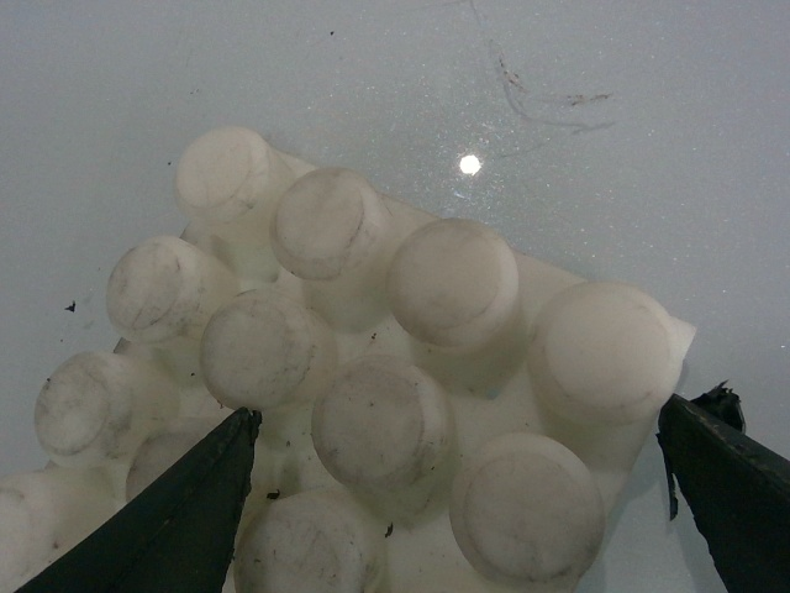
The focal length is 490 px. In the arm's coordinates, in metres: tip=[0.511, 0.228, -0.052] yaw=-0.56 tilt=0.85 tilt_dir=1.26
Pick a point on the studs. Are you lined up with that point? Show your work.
Studs: pixel (453, 283)
Spot straight below the gripper: (434, 412)
Gap right in the picture ~ 0.006 m
Gap up in the picture ~ 0.025 m
Picture right, in the arm's axes = (cos(yaw), sin(yaw)) = (cos(-0.56), sin(-0.56)) = (0.847, -0.531)
Picture up, in the arm's axes = (-sin(yaw), cos(yaw)) = (0.531, 0.847)
Move = gap right * picture right + gap up * picture up = 0.006 * (0.847, -0.531) + 0.025 * (0.531, 0.847) = (0.018, 0.018) m
New position = tip + move = (0.511, 0.228) + (0.018, 0.018) = (0.529, 0.246) m
Distance to move = sqrt(0.018**2 + 0.018**2) = 0.025 m
Lined up (within 0.02 m)? 0.025 >= 0.02, so no
